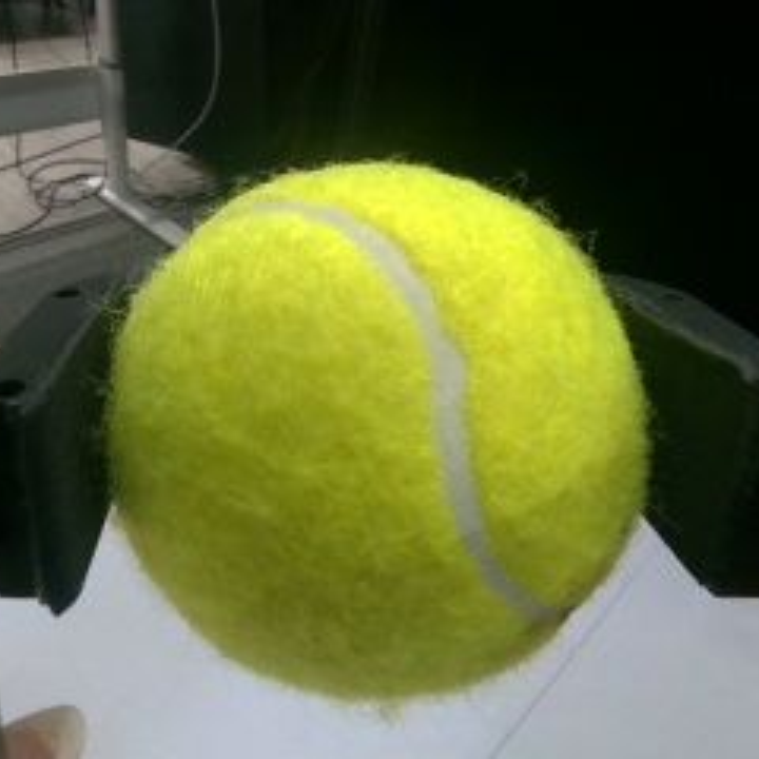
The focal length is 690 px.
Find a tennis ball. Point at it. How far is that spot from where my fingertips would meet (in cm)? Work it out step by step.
Where the fingertips would meet: pixel (345, 349), depth ~ 10.8 cm
Tennis ball: pixel (377, 406), depth ~ 7.2 cm
Forward = object depth - fingertip depth = 7.2 - 10.8 = -3.6 cm
Right of the fingertips ~ 0.2 cm
Down from the fingertips ~ 0.7 cm
Total distance = sqrt(forward**2 + right**2 + down**2) = sqrt((-3.6)**2 + 0.2**2 + 0.7**2) = 3.7 cm
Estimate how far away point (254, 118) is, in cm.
186.3
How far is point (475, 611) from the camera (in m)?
0.076
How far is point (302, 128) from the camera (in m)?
1.763
